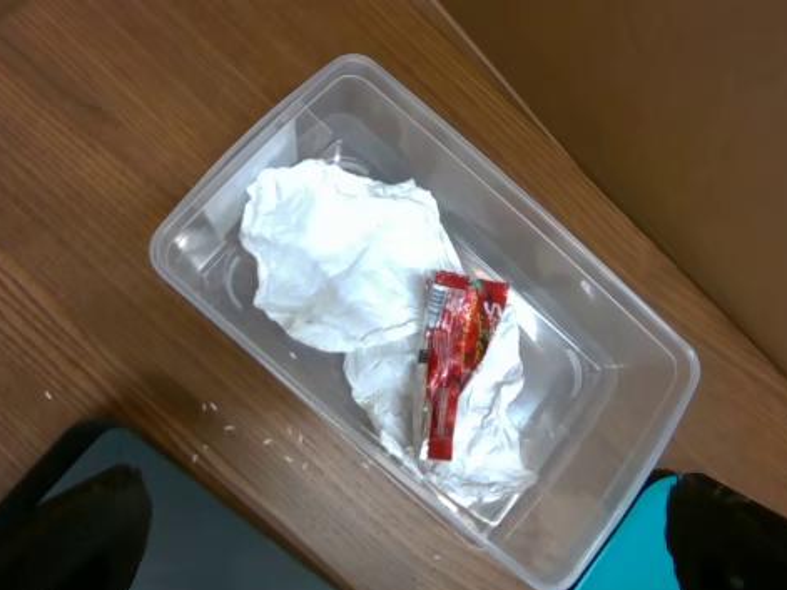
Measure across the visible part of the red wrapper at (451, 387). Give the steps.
Actual size: about 13.2 cm
Opposite edges: (438, 458), (471, 279)
Size in the image = sqrt((471 - 438)^2 + (458 - 279)^2) = 182 px
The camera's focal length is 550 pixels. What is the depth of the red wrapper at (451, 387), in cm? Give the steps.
Distance = focal length * actual size / size in the image = 550 * 13.2 / 182 = 39.9 cm
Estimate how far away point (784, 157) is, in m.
0.355
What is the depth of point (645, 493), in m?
0.448
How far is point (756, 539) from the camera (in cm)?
7.3
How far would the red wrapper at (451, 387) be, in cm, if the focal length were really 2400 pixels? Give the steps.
Distance = focal length * actual size / size in the image = 2400 * 13.2 / 182 = 174.1 cm
